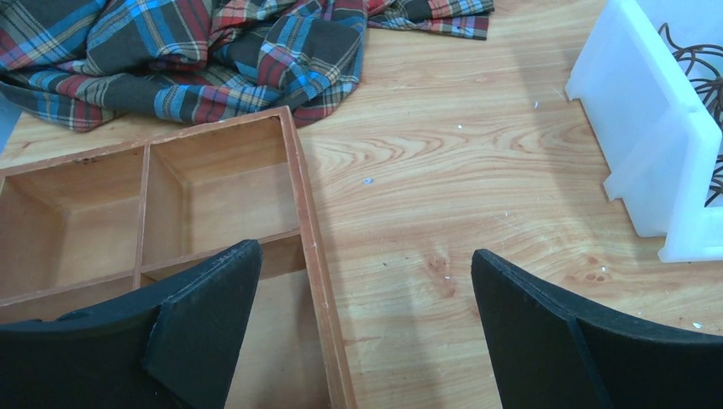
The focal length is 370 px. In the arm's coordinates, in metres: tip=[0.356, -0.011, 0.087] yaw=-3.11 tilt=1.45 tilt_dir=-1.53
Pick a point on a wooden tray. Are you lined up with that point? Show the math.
Wooden tray: pixel (293, 170)
Spot straight below the gripper: (377, 311)
Gap right in the picture ≈ -0.044 m
Gap up in the picture ≈ 0.063 m
Picture right, in the arm's axes = (cos(yaw), sin(yaw)) = (cos(-3.11), sin(-3.11)) = (-1.000, -0.032)
Picture up, in the arm's axes = (-sin(yaw), cos(yaw)) = (0.032, -1.000)
Move = gap right × picture right + gap up × picture up = -0.044 × (-1.000, -0.032) + 0.063 × (0.032, -1.000) = (0.046, -0.062) m
Goal = tip + move = (0.356, -0.011) + (0.046, -0.062) = (0.402, -0.073) m
Distance to move = √(0.046² + (-0.062)²) = 0.077 m
Lined up (within 0.02 m)? 0.077 ≥ 0.02, so no
